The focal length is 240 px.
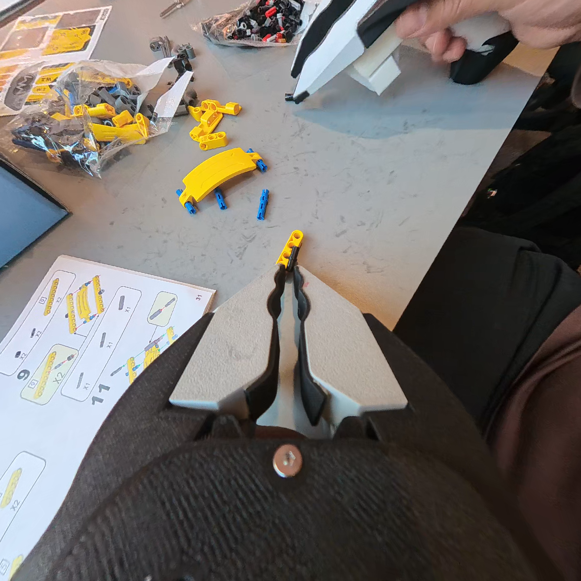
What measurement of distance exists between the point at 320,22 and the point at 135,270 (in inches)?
9.09

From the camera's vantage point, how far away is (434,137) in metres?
0.190

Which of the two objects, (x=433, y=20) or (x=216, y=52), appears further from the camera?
(x=216, y=52)

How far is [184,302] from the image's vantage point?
158 mm

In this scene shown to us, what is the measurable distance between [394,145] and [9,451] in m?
0.313

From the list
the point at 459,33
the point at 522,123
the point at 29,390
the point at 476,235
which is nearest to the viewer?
the point at 29,390

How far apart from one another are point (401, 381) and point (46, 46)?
0.495 metres

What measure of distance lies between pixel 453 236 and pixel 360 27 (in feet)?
0.640

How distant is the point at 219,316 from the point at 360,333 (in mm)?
53

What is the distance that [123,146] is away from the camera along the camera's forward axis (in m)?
0.205

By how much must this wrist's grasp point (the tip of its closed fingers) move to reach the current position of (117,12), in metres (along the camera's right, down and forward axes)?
(-0.212, -0.327, 0.147)

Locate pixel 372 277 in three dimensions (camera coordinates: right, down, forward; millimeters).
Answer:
(53, -9, 156)

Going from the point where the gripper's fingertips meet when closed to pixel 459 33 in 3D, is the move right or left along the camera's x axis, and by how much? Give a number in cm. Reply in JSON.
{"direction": "right", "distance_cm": 12.3}

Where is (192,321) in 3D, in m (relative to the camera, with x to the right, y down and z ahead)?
(-0.061, 0.020, 0.153)

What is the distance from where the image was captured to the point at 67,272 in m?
0.174

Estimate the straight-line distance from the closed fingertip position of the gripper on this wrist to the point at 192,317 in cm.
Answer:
7.0

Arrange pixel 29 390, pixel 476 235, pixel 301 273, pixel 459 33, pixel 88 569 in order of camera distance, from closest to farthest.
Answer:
pixel 88 569, pixel 301 273, pixel 29 390, pixel 459 33, pixel 476 235

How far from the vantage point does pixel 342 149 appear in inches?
7.65

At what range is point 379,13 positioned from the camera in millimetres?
141

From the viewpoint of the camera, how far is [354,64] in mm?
176

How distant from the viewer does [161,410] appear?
0.063m

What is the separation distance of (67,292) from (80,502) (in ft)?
0.562

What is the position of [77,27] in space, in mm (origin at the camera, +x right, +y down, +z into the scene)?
(-258, -319, 295)

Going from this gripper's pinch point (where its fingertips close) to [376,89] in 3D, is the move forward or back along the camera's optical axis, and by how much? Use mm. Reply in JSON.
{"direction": "forward", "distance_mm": 39}

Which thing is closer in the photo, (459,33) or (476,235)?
(459,33)

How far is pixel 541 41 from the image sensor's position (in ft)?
0.534

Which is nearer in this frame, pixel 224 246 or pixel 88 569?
pixel 88 569
